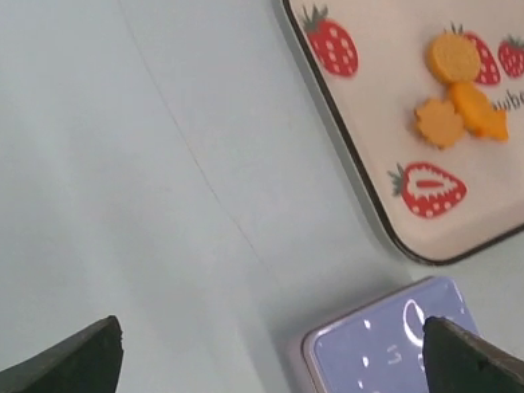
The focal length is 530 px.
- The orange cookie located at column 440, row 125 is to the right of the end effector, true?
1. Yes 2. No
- 1.
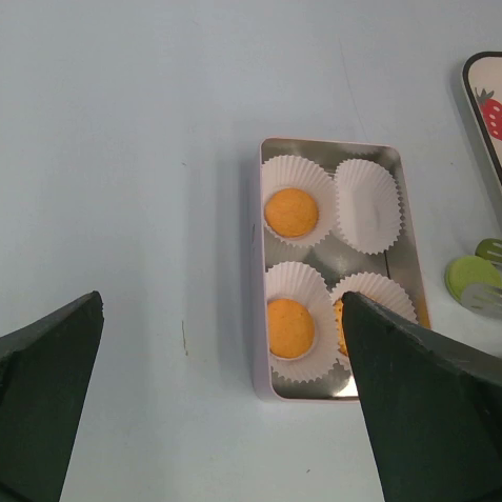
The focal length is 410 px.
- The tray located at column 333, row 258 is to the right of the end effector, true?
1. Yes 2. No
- 1.
